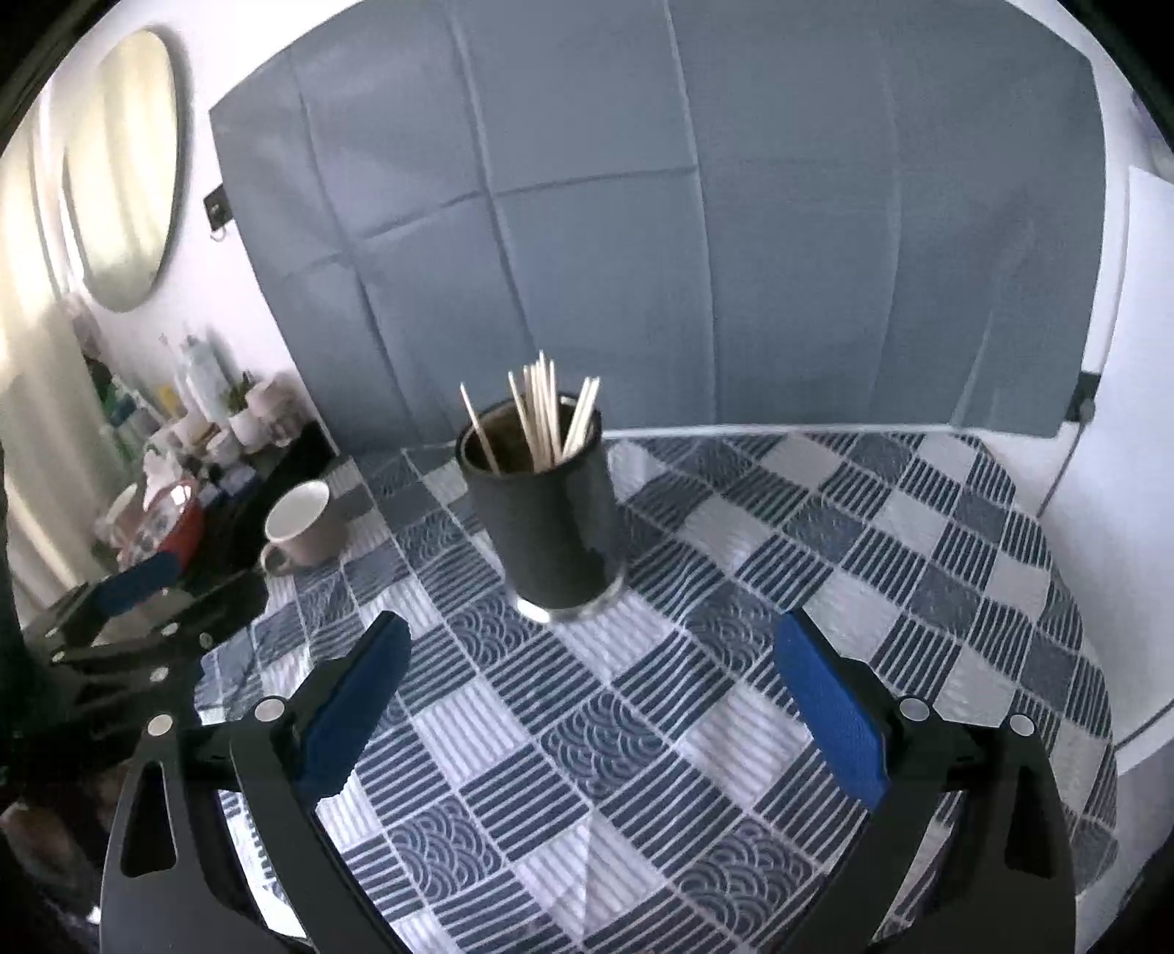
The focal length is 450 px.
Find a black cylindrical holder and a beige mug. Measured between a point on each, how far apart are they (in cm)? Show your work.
Black cylindrical holder: pixel (552, 525), depth ≈ 31.2 cm
Beige mug: pixel (303, 531), depth ≈ 43.2 cm
Difference across the image ≈ 29.2 cm
Depth difference = 43.2 − 31.2 = 12.0 cm
Distance = √(difference across the image² + depth difference²) = √(29.2² + 12.0²) = 31.6 cm
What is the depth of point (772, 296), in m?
0.408
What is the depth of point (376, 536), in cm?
50.4
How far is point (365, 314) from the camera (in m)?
0.494
